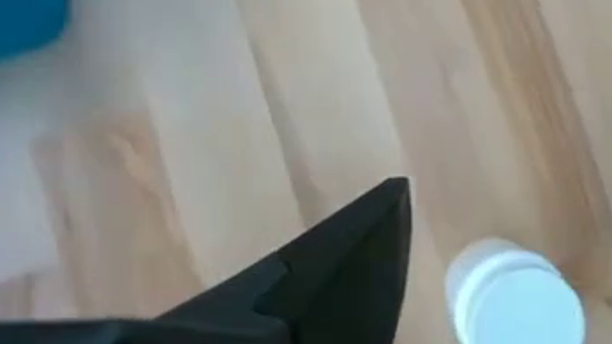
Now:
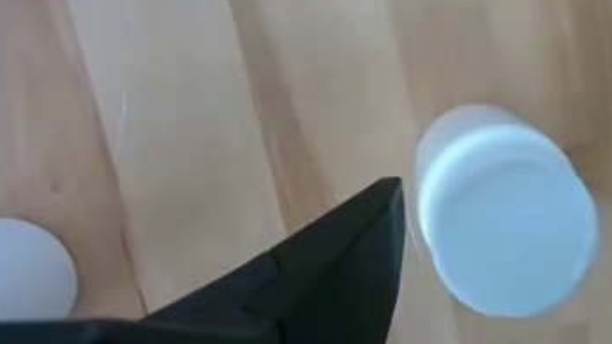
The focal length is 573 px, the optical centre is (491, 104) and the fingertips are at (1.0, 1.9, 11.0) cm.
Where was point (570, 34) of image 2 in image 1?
[546, 172]
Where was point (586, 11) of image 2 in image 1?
[556, 154]
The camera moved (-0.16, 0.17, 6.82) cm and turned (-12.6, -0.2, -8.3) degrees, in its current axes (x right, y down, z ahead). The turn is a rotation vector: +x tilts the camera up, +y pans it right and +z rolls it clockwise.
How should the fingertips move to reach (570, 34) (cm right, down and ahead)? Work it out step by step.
Same point in image 1: (546, 172)
Lens distortion: small
With the camera's turn undone = (546, 172) rotated by (12.6, 0.2, 8.3) degrees = (547, 53)
Parallax in x = 547 - 570 = -23 px
Pixels from centre = 547 - 491 = 56 px
Depth = (focal length × move right - pixels from centre × move ahead) / parallax = (573 × (-0.16) - 56 × 6.82) / (-23) = (-91.68 - 381.92) / (-23) = -473.6 / (-23) = 20.6 cm
Right of the camera = (x - centre x) × depth / focal length = (570 - 491) × 20.6 / 573 = 2.8 cm
Down from the camera = (y - centre y) × depth / focal length = (34 - 104) × 20.6 / 573 = -2.5 cm
From the fingertips = (right, down, depth) - fingertips = (2.8, -2.5, 20.6) - (1.0, 1.9, 11.0) = (1.8, -4.4, 9.6) cm
Between the fingers? no
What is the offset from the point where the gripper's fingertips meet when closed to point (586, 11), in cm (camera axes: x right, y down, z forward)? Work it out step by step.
Same point in image 1: (556, 154)
Lens distortion: small
With the camera's turn undone = (556, 154) rotated by (12.6, 0.2, 8.3) degrees = (559, 37)
Parallax in x = 559 - 586 = -27 px
Pixels from centre = 559 - 491 = 68 px
Depth = (focal length × move right - pixels from centre × move ahead) / parallax = (573 × (-0.16) - 68 × 6.82) / (-27) = (-91.68 - 463.76) / (-27) = -555.44 / (-27) = 20.6 cm
Right of the camera = (x - centre x) × depth / focal length = (586 - 491) × 20.6 / 573 = 3.4 cm
Down from the camera = (y - centre y) × depth / focal length = (11 - 104) × 20.6 / 573 = -3.3 cm
From the fingertips = (right, down, depth) - fingertips = (3.4, -3.3, 20.6) - (1.0, 1.9, 11.0) = (2.4, -5.2, 9.6) cm
Between the fingers? no
